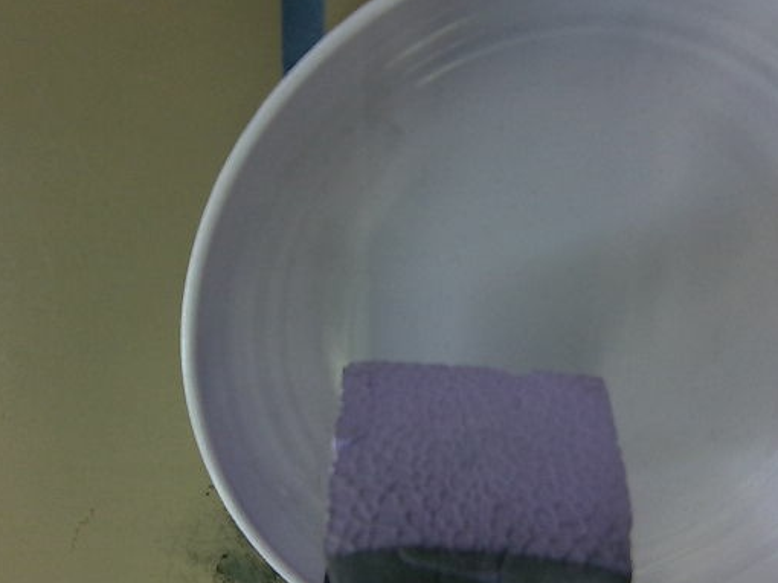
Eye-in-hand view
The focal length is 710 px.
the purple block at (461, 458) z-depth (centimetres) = 12.8
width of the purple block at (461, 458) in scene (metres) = 0.052
